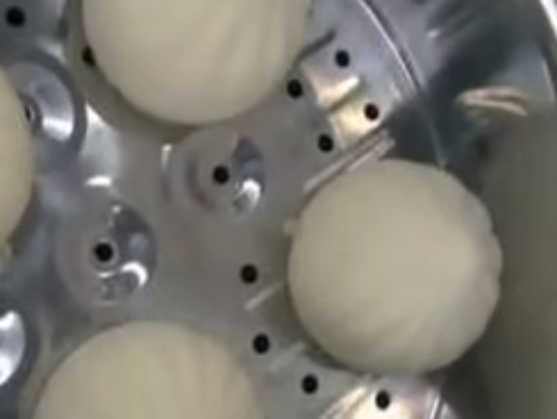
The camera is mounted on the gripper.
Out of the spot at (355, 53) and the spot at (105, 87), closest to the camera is the spot at (105, 87).
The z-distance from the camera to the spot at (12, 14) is 9.7 inches.
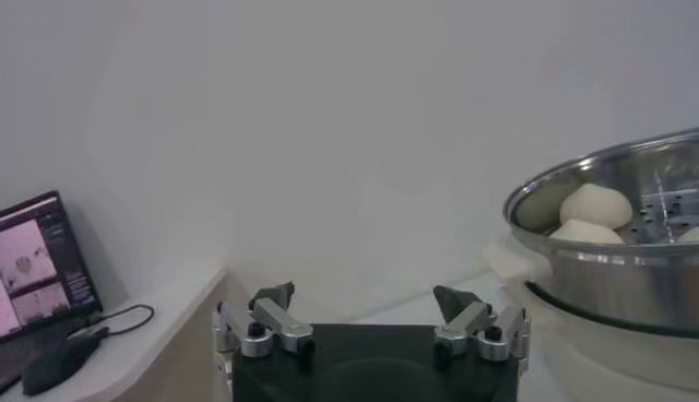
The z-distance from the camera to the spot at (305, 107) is 26.2 inches.
